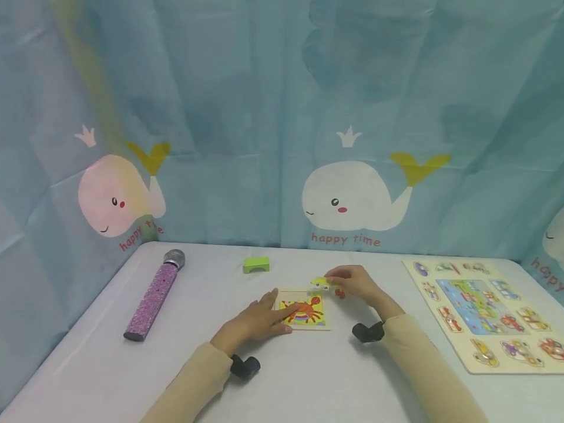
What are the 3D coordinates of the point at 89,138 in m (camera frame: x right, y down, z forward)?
(-0.389, -0.164, 0.545)

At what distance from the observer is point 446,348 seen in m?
0.501

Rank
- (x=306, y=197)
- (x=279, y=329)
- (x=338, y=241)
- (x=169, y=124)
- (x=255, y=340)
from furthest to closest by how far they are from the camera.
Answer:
(x=338, y=241) > (x=306, y=197) > (x=169, y=124) > (x=279, y=329) > (x=255, y=340)

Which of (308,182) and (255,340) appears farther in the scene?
(308,182)

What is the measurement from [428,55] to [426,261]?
51.5cm

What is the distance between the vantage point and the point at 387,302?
47.4 cm

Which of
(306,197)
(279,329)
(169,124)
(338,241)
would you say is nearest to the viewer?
(279,329)

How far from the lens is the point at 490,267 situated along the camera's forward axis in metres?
0.707

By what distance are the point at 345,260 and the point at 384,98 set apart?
42.9 cm

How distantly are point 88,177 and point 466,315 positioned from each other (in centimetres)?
84.3

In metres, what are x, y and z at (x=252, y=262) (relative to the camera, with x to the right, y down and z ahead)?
(-0.072, 0.139, 0.667)

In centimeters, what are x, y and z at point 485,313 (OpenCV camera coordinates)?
(41.9, 23.4, 57.0)

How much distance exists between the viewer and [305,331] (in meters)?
0.528

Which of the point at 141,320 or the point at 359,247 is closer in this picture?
the point at 141,320

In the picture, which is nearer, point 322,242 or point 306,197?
point 306,197

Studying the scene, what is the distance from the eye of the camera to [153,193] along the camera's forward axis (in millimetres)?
671

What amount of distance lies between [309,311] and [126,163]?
579mm

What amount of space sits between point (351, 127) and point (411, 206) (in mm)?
261

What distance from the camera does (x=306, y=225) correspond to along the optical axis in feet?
2.321

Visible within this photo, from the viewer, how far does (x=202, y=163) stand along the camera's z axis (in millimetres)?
618

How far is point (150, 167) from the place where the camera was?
0.628m

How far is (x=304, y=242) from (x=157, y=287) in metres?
0.378

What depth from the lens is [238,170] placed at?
62.5 cm
